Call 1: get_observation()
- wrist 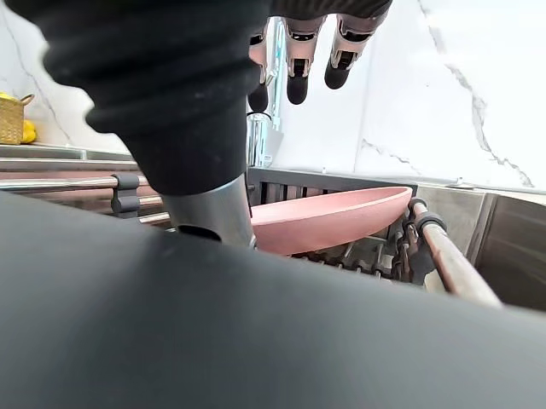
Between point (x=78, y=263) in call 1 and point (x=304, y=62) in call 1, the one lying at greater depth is point (x=304, y=62) in call 1.
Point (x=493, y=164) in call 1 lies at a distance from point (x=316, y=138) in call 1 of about 12 in.
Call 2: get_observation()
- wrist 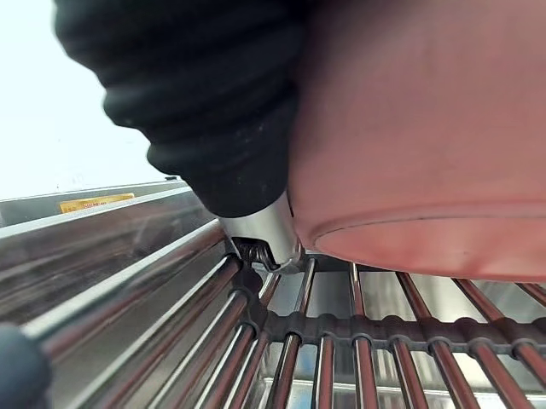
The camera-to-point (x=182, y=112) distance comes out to 2 in.
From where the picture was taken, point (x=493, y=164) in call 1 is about 16 in away.
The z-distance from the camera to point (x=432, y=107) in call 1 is 18 in.
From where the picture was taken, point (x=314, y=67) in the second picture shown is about 3 in away.
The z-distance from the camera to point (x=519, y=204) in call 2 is 3 in.
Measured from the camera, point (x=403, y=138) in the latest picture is 3 in away.
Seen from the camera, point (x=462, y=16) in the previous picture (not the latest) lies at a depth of 18 in.
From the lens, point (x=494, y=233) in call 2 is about 3 in away.
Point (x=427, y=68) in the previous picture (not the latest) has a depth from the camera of 18 in.
